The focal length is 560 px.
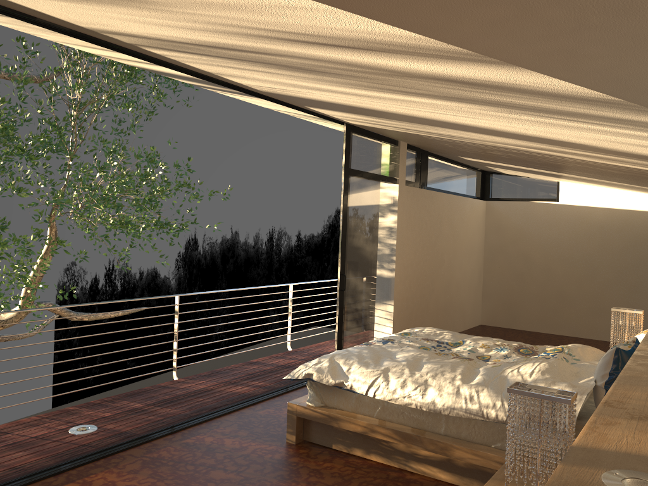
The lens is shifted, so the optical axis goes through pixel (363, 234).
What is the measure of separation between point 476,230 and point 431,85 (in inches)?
234

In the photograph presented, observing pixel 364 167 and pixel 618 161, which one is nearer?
pixel 618 161

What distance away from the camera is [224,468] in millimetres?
3307

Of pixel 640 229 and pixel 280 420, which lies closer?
pixel 280 420

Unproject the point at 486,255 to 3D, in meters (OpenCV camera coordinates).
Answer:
(1.96, 0.34, 8.91)

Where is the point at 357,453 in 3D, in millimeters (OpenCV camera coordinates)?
(-35, 1390, 3554)

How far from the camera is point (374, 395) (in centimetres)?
346

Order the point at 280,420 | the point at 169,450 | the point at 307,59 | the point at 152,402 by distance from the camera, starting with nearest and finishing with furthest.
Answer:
the point at 307,59
the point at 169,450
the point at 280,420
the point at 152,402

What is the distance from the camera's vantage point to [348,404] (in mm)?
3605

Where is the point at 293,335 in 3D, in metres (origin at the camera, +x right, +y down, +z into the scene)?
(-5.18, 7.44, 41.43)

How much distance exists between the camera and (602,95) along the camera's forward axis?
2405mm

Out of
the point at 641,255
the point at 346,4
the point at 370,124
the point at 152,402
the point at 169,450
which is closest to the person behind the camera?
the point at 346,4

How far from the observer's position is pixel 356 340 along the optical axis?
5815mm

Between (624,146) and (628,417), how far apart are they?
270 cm

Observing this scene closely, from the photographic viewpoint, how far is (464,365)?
11.7 feet

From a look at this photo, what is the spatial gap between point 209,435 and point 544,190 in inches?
252

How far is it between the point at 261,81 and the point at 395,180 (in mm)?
2836

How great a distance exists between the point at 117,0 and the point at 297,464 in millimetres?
2680

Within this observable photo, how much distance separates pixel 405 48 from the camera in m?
2.21

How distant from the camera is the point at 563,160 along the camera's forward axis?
532 centimetres

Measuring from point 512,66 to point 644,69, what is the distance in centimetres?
48

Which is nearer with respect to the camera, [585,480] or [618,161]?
[585,480]

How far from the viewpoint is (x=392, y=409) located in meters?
3.44
